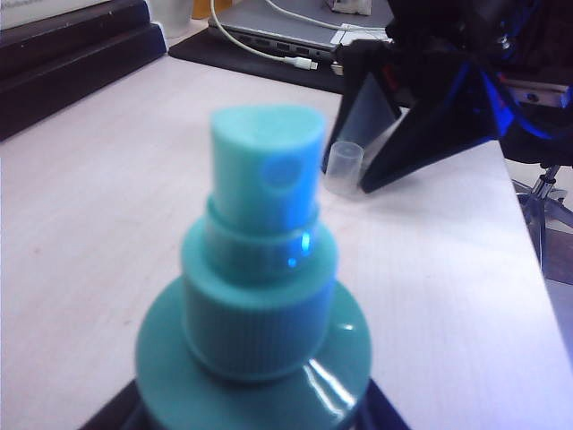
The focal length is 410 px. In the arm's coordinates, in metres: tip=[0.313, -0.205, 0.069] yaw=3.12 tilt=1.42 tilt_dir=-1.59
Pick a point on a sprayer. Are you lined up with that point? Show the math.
Sprayer: at (254, 358)
Going straight down, the gripper lands at: (254, 378)
Offset right in the image ≈ 0.001 m
Offset up in the image ≈ -0.013 m (measured in the arm's xy plane; from this camera angle, the point appears above the landing spot)
Image right, in the arm's axes = (cos(yaw), sin(yaw)) = (cos(3.12), sin(3.12)) = (-1.000, 0.022)
Image up, in the arm's axes = (-sin(yaw), cos(yaw)) = (-0.022, -1.000)
Move = offset right · image right + offset up · image up = 0.001 · (-1.000, 0.022) + (-0.013) · (-0.022, -1.000) = (-0.001, 0.013) m
Target = tip + move = (0.313, -0.205) + (-0.001, 0.013) = (0.312, -0.192) m
Distance to move = √((-0.001)² + 0.013²) = 0.013 m
Lined up (within 0.02 m)? 0.013 < 0.02, so yes
